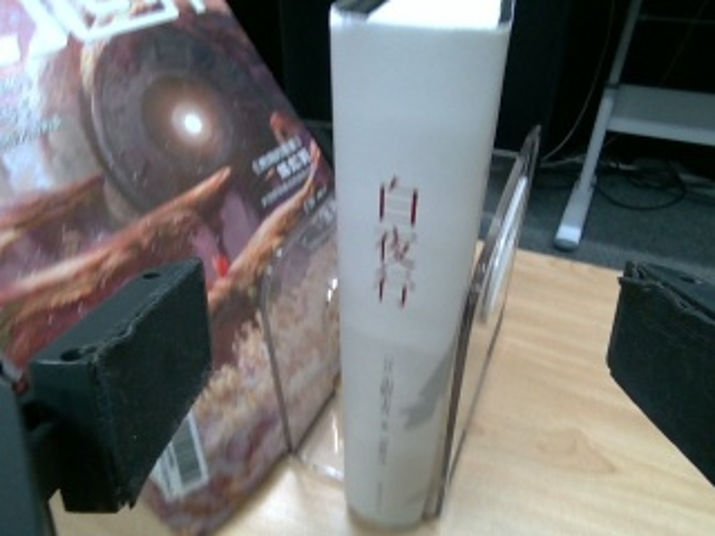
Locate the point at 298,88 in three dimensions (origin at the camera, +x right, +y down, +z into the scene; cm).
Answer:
(-17.1, -52.1, 140.8)

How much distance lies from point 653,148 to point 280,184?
6.413 ft

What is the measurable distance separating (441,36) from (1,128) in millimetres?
176

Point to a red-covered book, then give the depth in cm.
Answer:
[121, 168], 21.4 cm

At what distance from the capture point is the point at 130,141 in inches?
8.56

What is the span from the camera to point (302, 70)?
54.36 inches

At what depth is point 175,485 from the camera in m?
0.217

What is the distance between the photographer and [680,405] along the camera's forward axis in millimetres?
75

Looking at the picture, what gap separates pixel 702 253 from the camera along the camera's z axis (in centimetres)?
141.2

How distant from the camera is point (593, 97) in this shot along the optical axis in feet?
5.249

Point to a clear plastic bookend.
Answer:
[497, 257]

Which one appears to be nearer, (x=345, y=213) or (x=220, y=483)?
(x=345, y=213)

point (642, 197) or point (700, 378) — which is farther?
point (642, 197)

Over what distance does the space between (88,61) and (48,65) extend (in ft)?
0.054

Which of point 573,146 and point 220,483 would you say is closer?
point 220,483

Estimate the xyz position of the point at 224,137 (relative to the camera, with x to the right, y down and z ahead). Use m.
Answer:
(-0.068, -0.067, 0.250)

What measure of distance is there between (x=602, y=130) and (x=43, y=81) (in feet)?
5.361

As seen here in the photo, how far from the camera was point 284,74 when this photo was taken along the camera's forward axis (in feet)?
4.441

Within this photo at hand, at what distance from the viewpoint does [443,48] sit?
0.099 metres

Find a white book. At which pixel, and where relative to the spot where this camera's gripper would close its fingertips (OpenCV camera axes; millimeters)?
(412, 278), offset (3, -4, 22)
